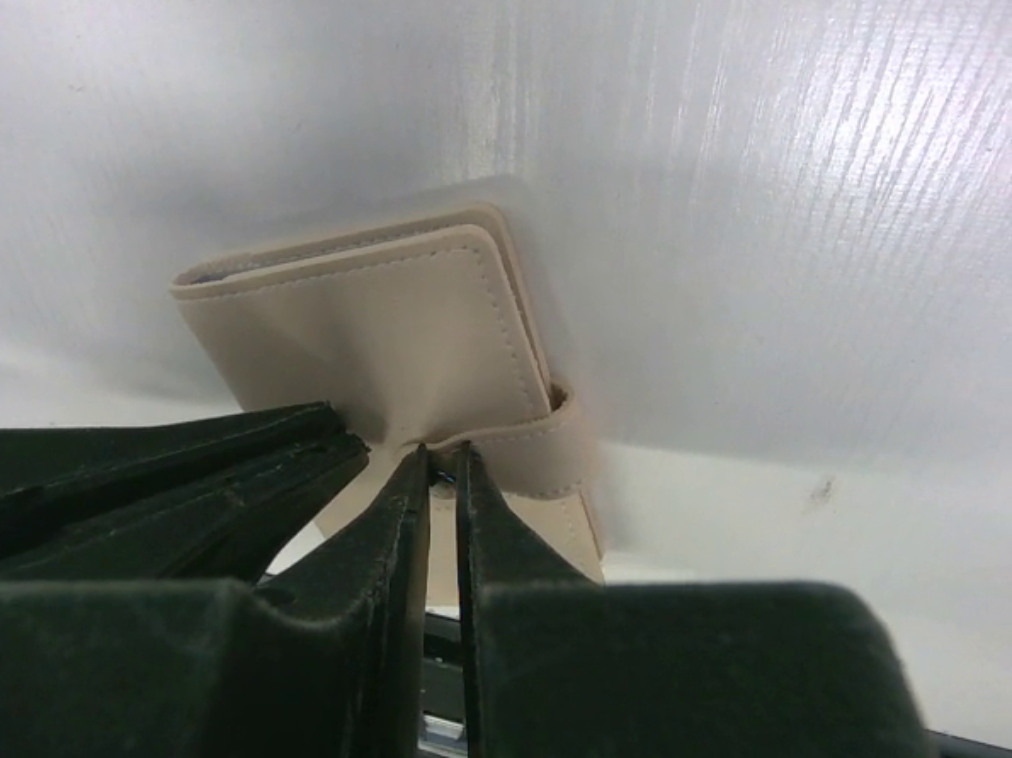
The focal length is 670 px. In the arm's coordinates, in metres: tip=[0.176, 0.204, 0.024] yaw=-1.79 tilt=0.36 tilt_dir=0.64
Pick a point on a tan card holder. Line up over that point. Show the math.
Tan card holder: at (402, 322)
Going straight down, the gripper lands at: (446, 465)
Gap right in the image ≈ -0.008 m
Gap up in the image ≈ 0.035 m
Image right, in the arm's axes = (cos(yaw), sin(yaw)) = (cos(-1.79), sin(-1.79)) = (-0.217, -0.976)
Image up, in the arm's axes = (-sin(yaw), cos(yaw)) = (0.976, -0.217)
Move = gap right · image right + gap up · image up = -0.008 · (-0.217, -0.976) + 0.035 · (0.976, -0.217) = (0.036, 0.000) m
New position = tip + move = (0.176, 0.204) + (0.036, 0.000) = (0.212, 0.204) m
Length of the move = √(0.036² + 0.000²) = 0.036 m
Lined up to begin with (within 0.02 m)? 0.036 ≥ 0.02, so no
